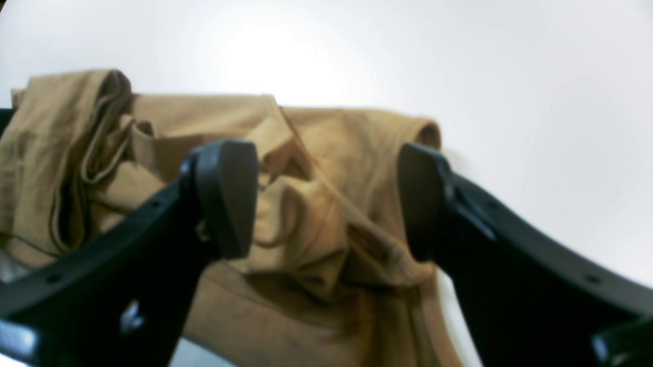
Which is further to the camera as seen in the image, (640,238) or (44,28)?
(44,28)

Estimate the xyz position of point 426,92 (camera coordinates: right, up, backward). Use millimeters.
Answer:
(61, 55, -170)

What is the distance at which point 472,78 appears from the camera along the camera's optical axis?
165mm

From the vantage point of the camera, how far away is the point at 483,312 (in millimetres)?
68

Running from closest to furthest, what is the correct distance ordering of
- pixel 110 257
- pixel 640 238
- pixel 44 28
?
1. pixel 110 257
2. pixel 640 238
3. pixel 44 28

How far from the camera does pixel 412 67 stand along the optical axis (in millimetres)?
176

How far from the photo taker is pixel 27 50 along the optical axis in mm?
309

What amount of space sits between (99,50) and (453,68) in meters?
0.319

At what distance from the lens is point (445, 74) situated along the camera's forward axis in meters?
0.170

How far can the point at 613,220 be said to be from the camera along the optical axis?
0.430ft

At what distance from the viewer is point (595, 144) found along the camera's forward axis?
141 millimetres

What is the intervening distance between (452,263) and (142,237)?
7.8 centimetres

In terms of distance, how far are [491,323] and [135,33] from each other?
0.333m

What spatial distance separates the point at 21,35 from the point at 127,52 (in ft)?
0.631

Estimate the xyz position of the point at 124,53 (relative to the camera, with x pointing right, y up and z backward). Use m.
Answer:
(-0.186, 0.120, -0.257)

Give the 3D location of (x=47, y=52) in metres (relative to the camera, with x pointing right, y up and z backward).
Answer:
(-0.300, 0.141, -0.296)

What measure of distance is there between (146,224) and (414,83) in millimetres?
162

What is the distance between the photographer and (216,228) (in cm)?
8.1

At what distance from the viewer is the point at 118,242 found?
0.198 ft

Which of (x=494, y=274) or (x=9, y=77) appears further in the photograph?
(x=9, y=77)

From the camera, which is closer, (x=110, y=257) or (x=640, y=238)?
(x=110, y=257)

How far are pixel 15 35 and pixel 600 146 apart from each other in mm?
563

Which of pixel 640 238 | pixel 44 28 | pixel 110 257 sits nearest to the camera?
pixel 110 257
